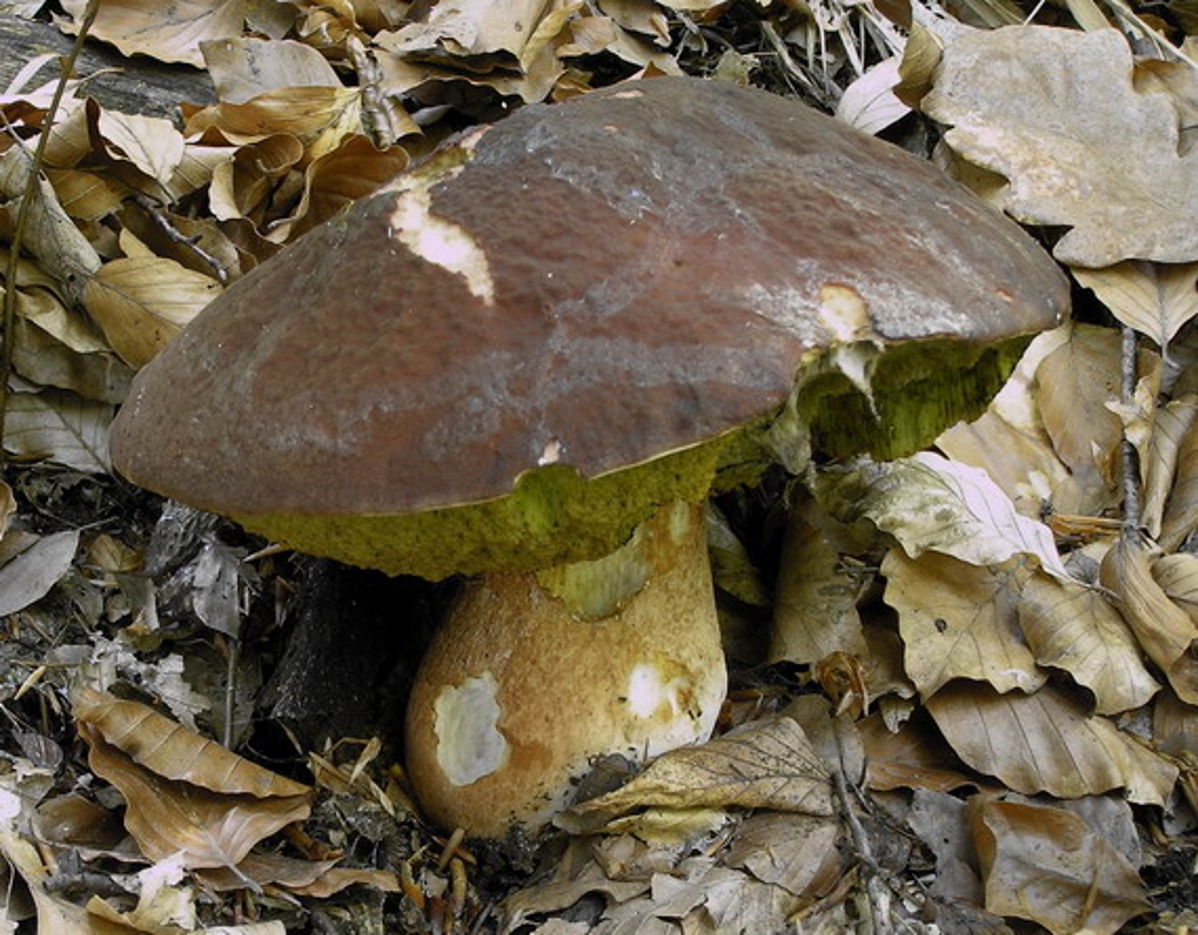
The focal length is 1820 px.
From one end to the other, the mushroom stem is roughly 8.5 centimeters.
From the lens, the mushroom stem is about 42.2 centimeters away.
